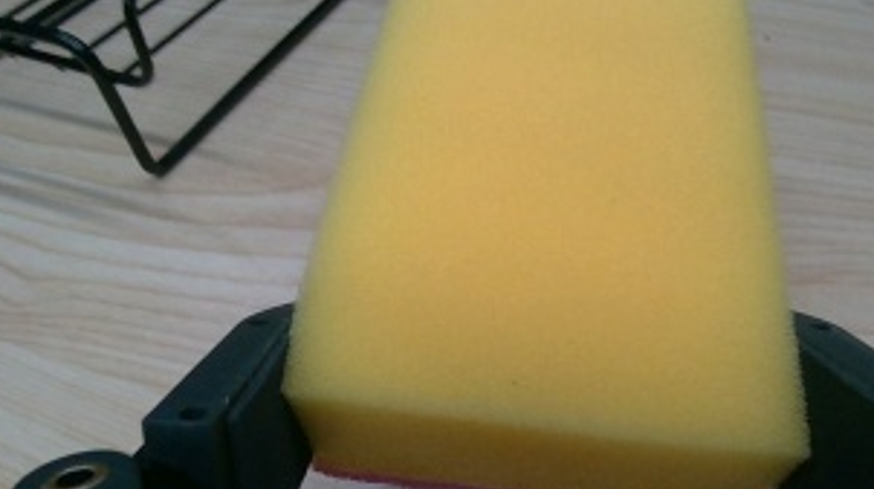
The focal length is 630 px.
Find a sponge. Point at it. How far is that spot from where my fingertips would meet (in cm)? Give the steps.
Where the fingertips would meet: at (526, 357), depth ≈ 11.2 cm
Sponge: at (542, 345), depth ≈ 7.7 cm
Forward = object depth - fingertip depth = 7.7 - 11.2 = -3.5 cm
Right of the fingertips ≈ -0.1 cm
Down from the fingertips ≈ -0.3 cm
Straight-line distance = √(forward² + right² + down²) = √((-3.5)² + (-0.1)² + (-0.3)²) = 3.5 cm
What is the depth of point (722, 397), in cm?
7.5
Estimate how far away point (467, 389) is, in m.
0.074
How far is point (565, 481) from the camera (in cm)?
7.9
